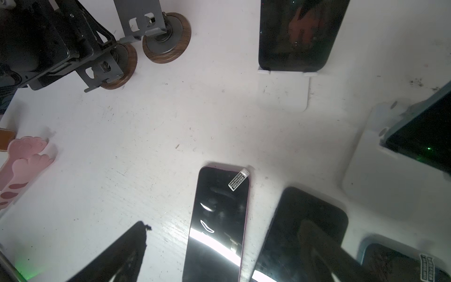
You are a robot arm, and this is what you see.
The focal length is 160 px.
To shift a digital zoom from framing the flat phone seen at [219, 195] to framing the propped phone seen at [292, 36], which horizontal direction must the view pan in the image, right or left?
Right
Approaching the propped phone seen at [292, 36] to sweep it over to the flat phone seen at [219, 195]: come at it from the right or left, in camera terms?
Right
